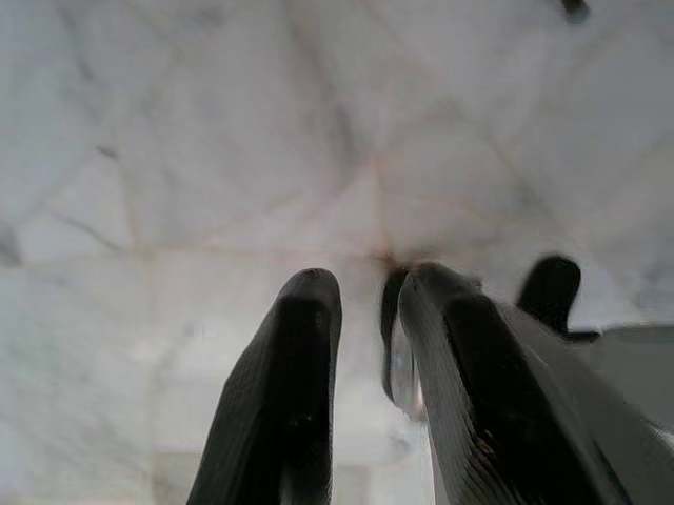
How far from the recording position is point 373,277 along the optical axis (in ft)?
2.130

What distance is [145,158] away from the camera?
0.663 m

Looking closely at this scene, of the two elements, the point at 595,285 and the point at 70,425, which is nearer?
the point at 595,285

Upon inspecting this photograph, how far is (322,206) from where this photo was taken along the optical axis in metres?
0.649

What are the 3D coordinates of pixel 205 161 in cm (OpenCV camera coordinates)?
(-20.5, -13.7, 65.5)

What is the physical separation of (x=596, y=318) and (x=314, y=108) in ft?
1.707

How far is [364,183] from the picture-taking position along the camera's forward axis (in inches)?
25.38

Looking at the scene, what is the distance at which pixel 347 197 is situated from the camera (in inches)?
25.47

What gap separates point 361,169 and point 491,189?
0.634 ft

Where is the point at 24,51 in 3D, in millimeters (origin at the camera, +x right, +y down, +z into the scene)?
(-547, -347, 744)

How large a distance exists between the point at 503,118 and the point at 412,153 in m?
0.143

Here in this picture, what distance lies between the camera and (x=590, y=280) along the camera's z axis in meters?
0.627

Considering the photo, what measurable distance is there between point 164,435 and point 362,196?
1.626 feet

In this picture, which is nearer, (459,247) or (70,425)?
(459,247)

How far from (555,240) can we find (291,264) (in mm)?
393

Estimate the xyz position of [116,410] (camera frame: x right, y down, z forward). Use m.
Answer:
(-0.363, 0.259, 0.692)

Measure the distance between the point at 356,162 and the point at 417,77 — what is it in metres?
0.155

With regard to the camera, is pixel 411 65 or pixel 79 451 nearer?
pixel 411 65

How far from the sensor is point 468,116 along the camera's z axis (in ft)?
2.080

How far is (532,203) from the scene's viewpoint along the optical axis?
2.066ft

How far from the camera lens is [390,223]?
64.4cm
